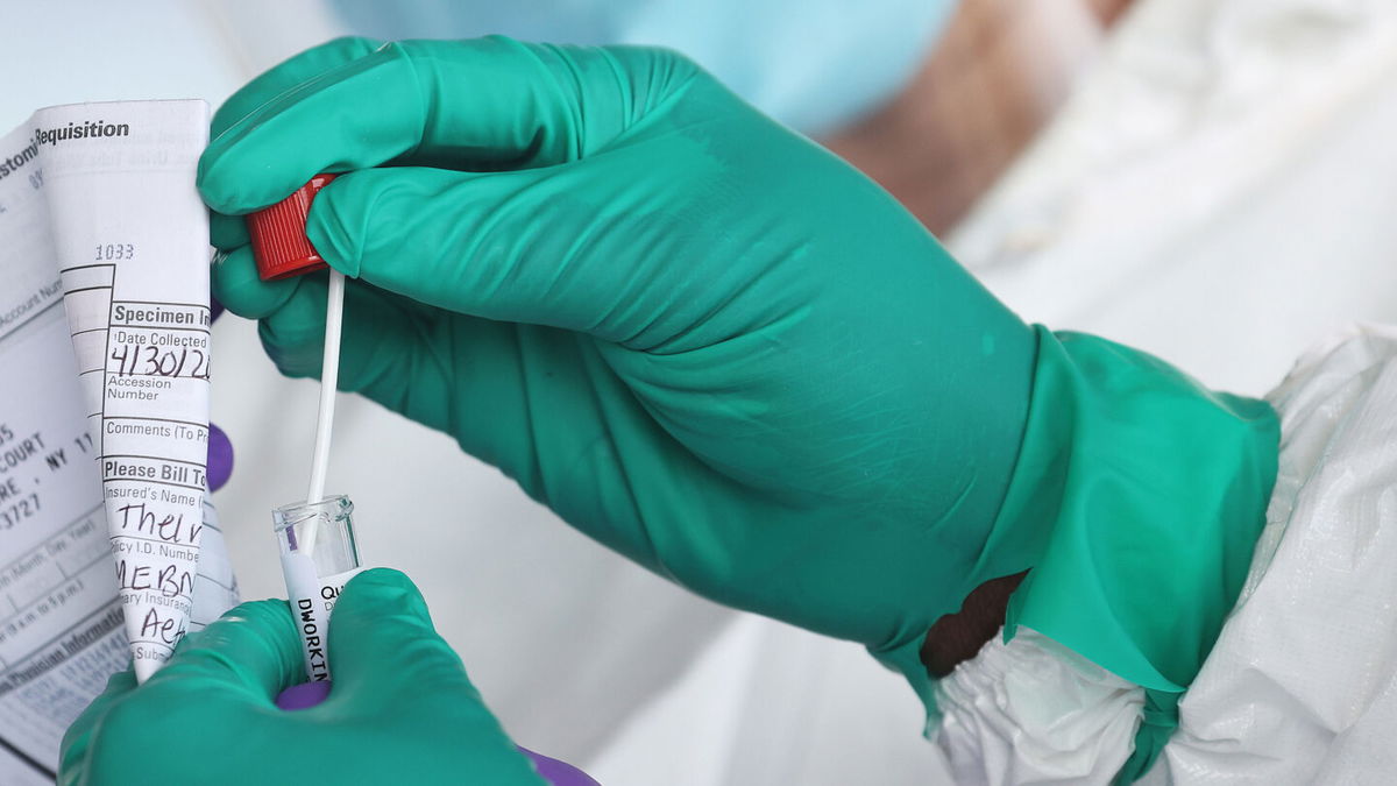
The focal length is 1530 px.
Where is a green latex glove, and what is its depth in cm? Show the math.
Location: (736, 356)
Edges: (217, 122), (1239, 583)
Apparent span = sqrt((1239 - 217)**2 + (583 - 122)**2) = 1121 px
True span ~ 21.9 cm
Distance = focal length * true span / apparent span = 1530 * 21.9 / 1121 = 29.9 cm
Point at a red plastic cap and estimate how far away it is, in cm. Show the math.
Location: (286, 234)
Edges: (270, 280), (316, 175)
Apparent span = sqrt((316 - 270)**2 + (280 - 175)**2) = 115 px
True span ~ 2.0 cm
Distance = focal length * true span / apparent span = 1530 * 2.0 / 115 = 26.6 cm
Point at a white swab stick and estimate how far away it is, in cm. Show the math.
Location: (327, 398)
Edges: (310, 553), (338, 273)
Apparent span = sqrt((338 - 310)**2 + (553 - 273)**2) = 281 px
True span ~ 4.9 cm
Distance = focal length * true span / apparent span = 1530 * 4.9 / 281 = 26.7 cm
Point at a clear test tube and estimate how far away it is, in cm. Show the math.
Location: (316, 569)
Edges: (313, 681), (317, 502)
Apparent span = sqrt((317 - 313)**2 + (681 - 502)**2) = 179 px
True span ~ 3.1 cm
Distance = focal length * true span / apparent span = 1530 * 3.1 / 179 = 26.5 cm
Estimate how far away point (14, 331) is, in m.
0.267
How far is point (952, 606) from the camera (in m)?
0.322
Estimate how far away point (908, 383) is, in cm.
29.8
